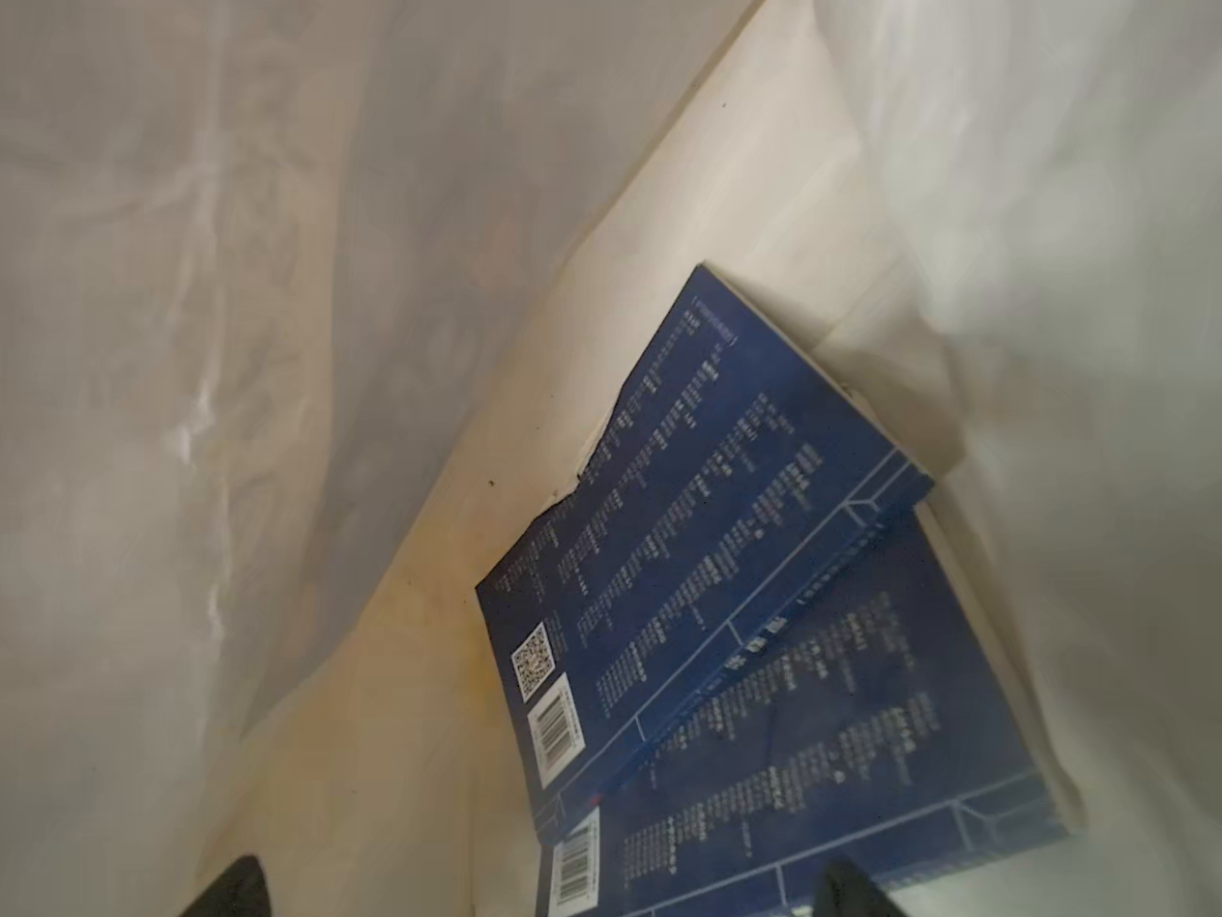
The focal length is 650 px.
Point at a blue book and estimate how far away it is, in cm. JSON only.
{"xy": [742, 479], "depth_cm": 21.4}
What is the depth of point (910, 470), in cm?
16.7
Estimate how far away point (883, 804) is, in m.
0.159
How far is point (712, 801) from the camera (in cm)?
19.7
